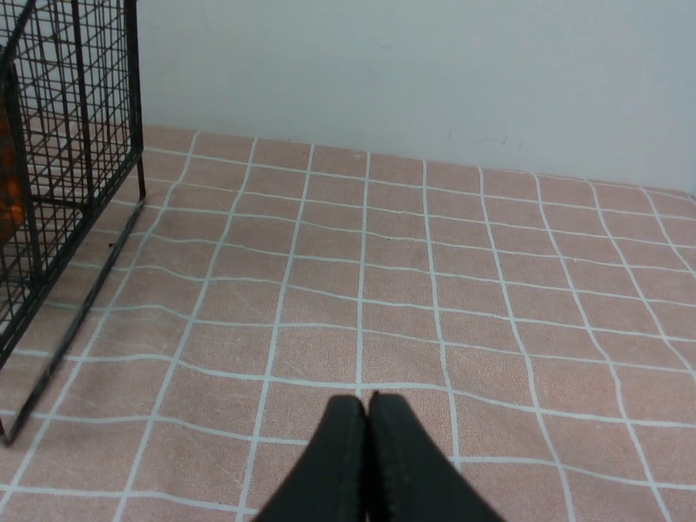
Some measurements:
Along the camera's viewing axis, point 272,188 is 20.4 inches out.
Along the camera's viewing axis, point 204,444 is 12.1 inches out.
Along the camera's viewing axis, point 168,278 is 16.0 inches out.
